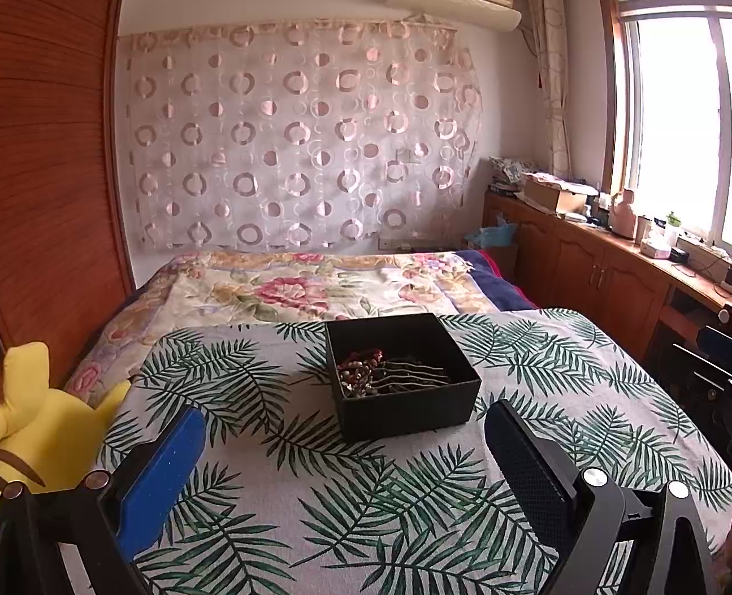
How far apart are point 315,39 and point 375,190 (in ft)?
3.487

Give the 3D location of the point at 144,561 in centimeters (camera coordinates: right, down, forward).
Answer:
(-15.9, 19.4, 15.9)

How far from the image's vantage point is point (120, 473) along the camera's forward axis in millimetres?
63

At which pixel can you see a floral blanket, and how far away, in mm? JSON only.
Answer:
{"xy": [302, 285], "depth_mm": 1294}

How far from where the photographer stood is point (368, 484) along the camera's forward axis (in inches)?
10.06

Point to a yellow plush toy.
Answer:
(25,443)

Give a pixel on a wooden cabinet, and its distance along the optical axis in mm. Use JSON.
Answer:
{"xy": [629, 274], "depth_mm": 1169}

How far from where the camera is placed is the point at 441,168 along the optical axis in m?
2.129

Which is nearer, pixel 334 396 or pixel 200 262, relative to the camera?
pixel 334 396

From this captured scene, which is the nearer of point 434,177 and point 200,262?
point 200,262

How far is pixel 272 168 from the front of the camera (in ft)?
6.400

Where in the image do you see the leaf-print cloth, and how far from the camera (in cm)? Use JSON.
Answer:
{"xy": [290, 489], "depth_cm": 24.6}

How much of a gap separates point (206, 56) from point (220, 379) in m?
2.095

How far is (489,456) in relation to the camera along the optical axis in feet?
0.922

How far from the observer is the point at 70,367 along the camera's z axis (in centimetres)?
71.8

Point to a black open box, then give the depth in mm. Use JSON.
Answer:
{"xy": [406, 409], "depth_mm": 289}

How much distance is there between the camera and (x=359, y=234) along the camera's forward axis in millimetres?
2246

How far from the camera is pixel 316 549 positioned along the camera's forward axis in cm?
19.8

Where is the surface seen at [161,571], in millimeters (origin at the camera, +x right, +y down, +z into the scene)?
(-143, 195, 156)

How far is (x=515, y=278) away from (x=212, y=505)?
2.086m

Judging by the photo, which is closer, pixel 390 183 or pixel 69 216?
pixel 69 216

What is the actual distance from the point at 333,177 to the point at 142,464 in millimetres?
2139

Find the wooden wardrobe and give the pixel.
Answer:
(8, 178)
